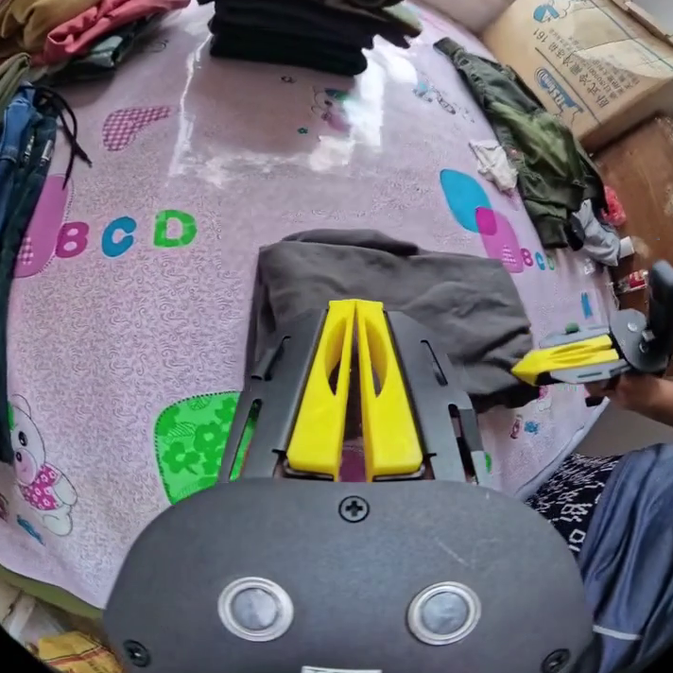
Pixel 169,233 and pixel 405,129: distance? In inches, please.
18.7 in or so.
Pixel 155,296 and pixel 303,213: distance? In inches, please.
7.9 in or so.
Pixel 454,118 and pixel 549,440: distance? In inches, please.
32.2 in or so.
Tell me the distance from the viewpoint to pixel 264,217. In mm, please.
Around 292 mm.
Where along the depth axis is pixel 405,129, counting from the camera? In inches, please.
It's 16.5 in away.
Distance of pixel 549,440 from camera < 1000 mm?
yes
